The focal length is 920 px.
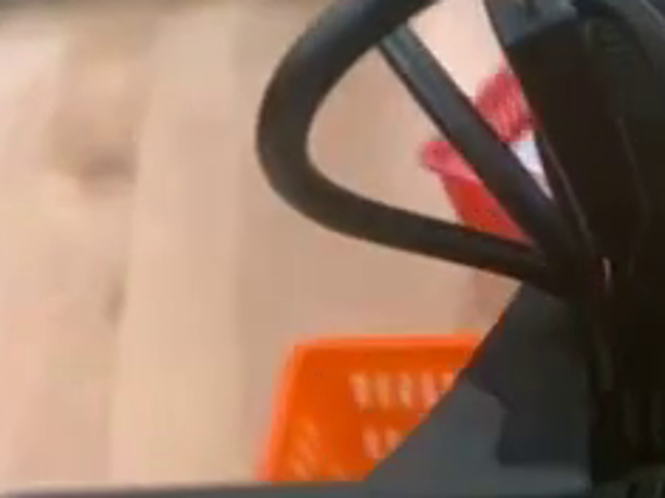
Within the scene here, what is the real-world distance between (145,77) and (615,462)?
0.471 metres

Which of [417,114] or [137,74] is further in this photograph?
[137,74]

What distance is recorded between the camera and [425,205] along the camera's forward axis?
1.366 ft

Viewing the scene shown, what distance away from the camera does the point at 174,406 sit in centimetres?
36.6

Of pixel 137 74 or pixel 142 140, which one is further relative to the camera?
pixel 137 74

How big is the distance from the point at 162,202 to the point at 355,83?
0.387 ft

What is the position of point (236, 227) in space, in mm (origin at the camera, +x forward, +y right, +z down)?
(429, -40, -10)

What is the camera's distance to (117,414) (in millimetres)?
368

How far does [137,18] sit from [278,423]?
365mm

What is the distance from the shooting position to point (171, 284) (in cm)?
41.1

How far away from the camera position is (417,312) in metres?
0.375

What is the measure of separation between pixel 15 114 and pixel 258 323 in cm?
21.6

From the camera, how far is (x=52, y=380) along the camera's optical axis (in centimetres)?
38.6

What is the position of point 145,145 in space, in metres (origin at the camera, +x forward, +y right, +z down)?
(0.484, -0.089, -0.052)

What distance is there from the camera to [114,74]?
53.6 centimetres

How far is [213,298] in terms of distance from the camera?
401 mm

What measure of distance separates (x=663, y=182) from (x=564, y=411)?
0.029m

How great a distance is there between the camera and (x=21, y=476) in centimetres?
35.7

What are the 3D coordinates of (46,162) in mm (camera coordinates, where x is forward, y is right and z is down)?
(487, -134, -43)

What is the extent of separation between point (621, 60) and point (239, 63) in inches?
17.93
